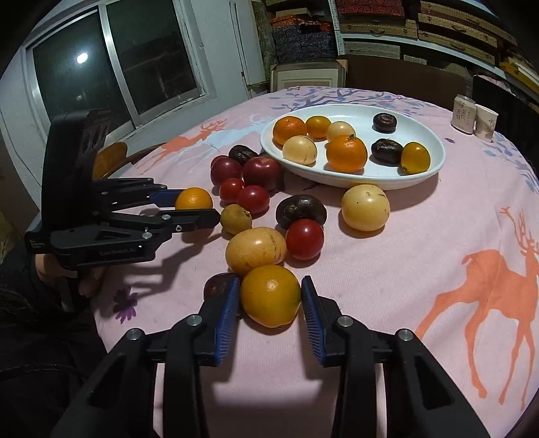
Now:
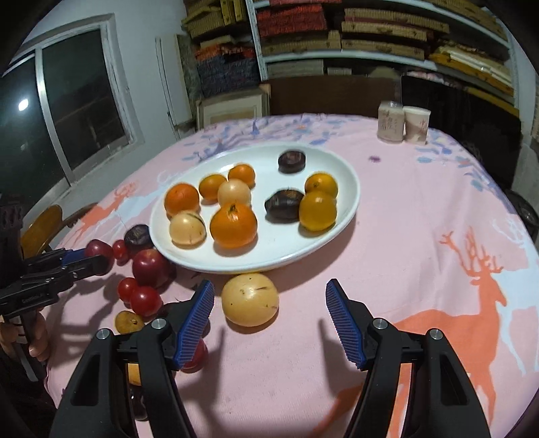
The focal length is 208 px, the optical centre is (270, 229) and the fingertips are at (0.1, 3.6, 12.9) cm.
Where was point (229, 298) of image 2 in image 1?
[355, 198]
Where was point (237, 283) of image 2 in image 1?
[361, 188]
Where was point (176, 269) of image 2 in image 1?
[284, 182]
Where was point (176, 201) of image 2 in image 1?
[287, 129]
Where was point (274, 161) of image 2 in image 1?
[368, 119]
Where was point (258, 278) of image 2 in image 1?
[378, 188]
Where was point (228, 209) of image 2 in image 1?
[347, 137]
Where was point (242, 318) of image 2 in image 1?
[362, 219]
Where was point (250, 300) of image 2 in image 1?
[373, 201]
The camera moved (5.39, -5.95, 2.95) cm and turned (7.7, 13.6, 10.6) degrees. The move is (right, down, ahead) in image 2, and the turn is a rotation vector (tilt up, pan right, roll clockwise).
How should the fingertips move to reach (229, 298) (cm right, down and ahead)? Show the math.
Same point in image 1: (355, 198)
Lens distortion: too large to triangulate
Depth by eye ≈ 13.8 cm
Right of the camera ≈ -2.9 cm
Down from the camera ≈ 4.8 cm
Offset = (right, down, depth) - fingertips = (-2.9, 4.8, 13.8) - (0.1, 3.6, 12.9) = (-3.0, 1.2, 0.9) cm
Between the fingers? maybe
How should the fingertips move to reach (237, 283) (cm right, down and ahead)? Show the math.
Same point in image 1: (361, 188)
Lens distortion: too large to triangulate
Depth by eye ≈ 14.3 cm
Right of the camera ≈ -2.4 cm
Down from the camera ≈ 3.8 cm
Offset = (right, down, depth) - fingertips = (-2.4, 3.8, 14.3) - (0.1, 3.6, 12.9) = (-2.5, 0.2, 1.4) cm
Between the fingers? maybe
